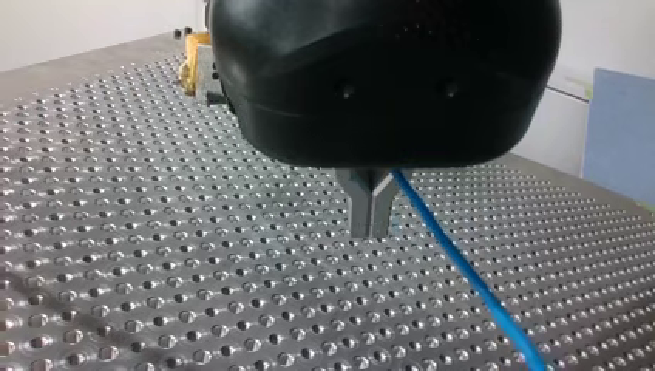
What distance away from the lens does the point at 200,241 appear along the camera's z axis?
0.322 meters

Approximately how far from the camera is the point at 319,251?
1.156 feet

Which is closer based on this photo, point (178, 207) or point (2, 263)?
point (2, 263)

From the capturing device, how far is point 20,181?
32.1cm

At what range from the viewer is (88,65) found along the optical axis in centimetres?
50.9

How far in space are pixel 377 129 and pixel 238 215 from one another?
0.943 feet

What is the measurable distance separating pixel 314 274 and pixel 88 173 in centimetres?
18.4

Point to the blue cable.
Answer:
[468,271]

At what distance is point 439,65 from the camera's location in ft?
0.253

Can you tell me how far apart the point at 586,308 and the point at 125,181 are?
38.5 centimetres

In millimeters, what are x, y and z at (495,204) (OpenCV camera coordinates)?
(179, 10, 515)

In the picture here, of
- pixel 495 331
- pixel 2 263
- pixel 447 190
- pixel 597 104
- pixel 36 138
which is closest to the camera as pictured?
pixel 2 263

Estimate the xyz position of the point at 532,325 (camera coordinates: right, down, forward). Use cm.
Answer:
(15.0, 9.7, 35.3)

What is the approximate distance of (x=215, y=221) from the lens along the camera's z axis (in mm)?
351

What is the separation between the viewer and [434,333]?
0.314m

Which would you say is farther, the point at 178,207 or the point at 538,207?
the point at 538,207

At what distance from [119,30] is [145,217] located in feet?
3.840

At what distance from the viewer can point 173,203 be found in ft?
1.148
